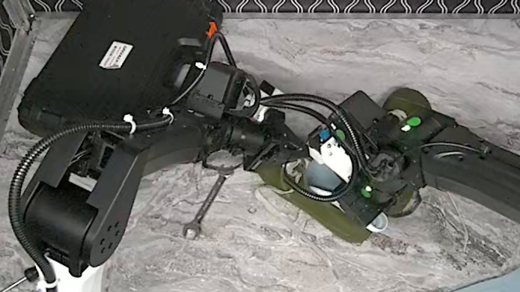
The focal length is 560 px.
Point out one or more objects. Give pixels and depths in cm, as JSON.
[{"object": "black tool case", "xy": [114, 66], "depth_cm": 104.8}]
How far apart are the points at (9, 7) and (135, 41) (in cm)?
34.4
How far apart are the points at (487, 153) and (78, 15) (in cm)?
86.8
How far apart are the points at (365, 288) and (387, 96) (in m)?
0.36
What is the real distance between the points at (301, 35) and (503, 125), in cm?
43.8
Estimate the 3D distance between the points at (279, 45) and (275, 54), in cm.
2.6
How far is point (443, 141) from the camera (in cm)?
60.1
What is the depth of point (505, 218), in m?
0.54
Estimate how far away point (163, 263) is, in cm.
89.1
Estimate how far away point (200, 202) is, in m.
0.95
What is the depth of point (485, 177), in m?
0.55
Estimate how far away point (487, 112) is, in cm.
107.9
